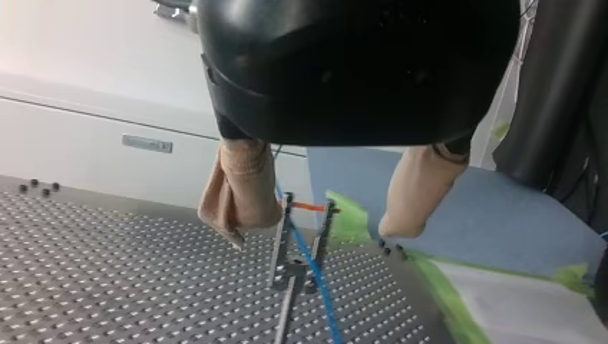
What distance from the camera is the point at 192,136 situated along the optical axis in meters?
1.07

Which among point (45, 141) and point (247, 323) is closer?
point (247, 323)

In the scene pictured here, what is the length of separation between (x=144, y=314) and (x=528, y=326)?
469 millimetres

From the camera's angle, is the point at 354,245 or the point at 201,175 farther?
the point at 201,175

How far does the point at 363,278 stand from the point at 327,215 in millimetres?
330

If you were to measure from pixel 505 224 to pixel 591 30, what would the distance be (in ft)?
1.75

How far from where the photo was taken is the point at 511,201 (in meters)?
1.07

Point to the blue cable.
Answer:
[316,275]

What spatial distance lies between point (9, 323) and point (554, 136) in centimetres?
120.8

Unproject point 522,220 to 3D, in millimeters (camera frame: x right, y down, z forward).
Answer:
(475, 77, 973)

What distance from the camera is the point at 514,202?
3.507ft

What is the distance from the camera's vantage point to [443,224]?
0.87 m

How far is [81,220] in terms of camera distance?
0.55 metres

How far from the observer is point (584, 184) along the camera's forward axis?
1.06 meters

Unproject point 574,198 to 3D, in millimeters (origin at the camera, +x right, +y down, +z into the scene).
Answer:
(661, 33, 1090)

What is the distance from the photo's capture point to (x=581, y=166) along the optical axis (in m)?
1.08

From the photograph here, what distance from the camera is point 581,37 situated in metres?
1.05

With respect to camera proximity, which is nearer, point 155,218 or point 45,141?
point 155,218
